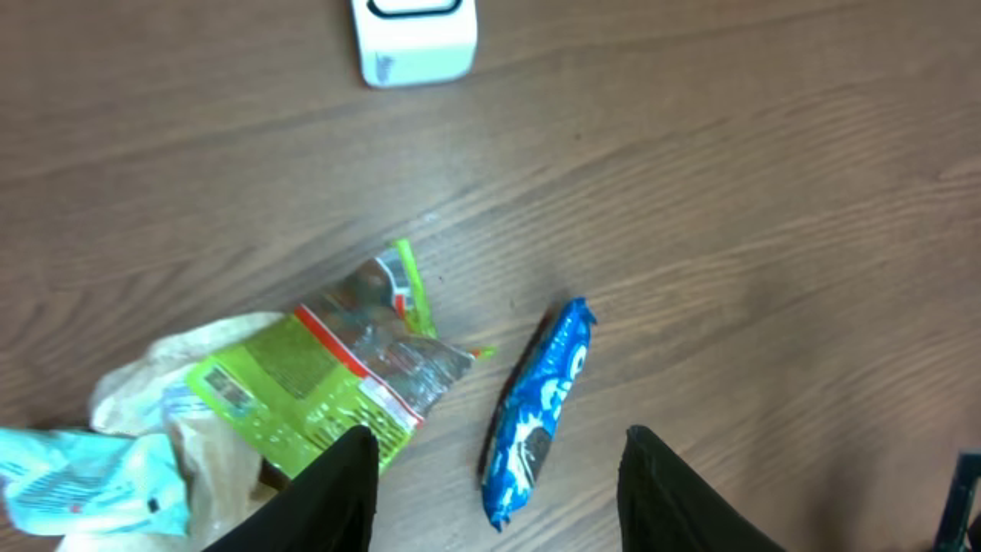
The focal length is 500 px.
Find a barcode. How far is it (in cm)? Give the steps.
Location: (226, 388)
Opposite edges: (210, 371), (246, 407)
Span in pixels = √((246 − 210)² + (407 − 371)²) = 51 px
Physical span ≈ 3.4 cm
Depth = focal length × physical span / span in pixels = 500 × 3.4 / 51 = 33.3 cm
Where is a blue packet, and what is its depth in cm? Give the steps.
Location: (529, 411)
Opposite edges: (488, 517), (576, 299)
Span in pixels = √((576 − 488)² + (517 − 299)²) = 235 px
Physical span ≈ 18.5 cm
Depth = focal length × physical span / span in pixels = 500 × 18.5 / 235 = 39.4 cm
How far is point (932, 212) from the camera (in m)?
0.546
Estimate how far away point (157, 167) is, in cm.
37.4
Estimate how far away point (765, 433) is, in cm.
48.2
